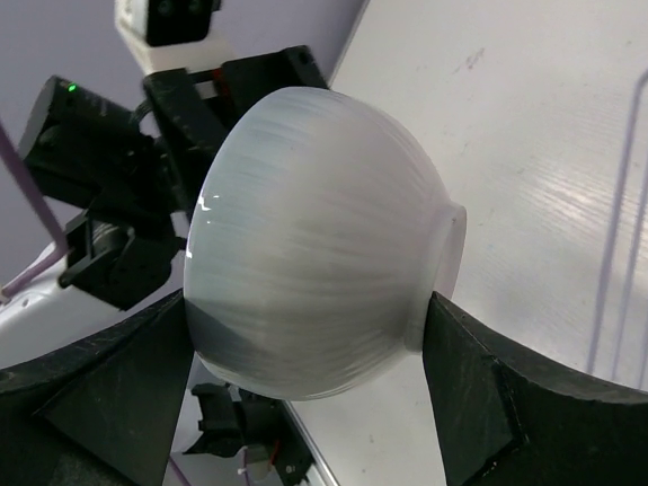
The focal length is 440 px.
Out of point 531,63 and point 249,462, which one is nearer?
point 531,63

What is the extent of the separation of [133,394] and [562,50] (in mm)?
487

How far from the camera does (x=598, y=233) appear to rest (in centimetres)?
37.9

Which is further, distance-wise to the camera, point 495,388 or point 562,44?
point 562,44

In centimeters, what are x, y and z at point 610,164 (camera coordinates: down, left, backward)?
(-6.9, -24.9, -38.1)

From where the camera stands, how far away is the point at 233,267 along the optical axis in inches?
4.83

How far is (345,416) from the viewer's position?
573 mm

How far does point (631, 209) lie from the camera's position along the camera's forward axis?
1.192 feet

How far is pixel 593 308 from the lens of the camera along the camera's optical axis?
373mm

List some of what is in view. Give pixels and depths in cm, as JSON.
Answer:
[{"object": "white bowl", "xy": [316, 246], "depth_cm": 12.0}]

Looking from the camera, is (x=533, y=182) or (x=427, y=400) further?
(x=427, y=400)

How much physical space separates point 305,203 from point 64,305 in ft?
0.938

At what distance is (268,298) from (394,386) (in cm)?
43.9

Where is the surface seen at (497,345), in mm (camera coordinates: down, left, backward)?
(22, -37, -95)

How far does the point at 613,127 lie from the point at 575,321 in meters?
0.173

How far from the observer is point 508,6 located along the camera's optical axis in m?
0.486

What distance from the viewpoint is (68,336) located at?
1.149ft

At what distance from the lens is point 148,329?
0.354 feet
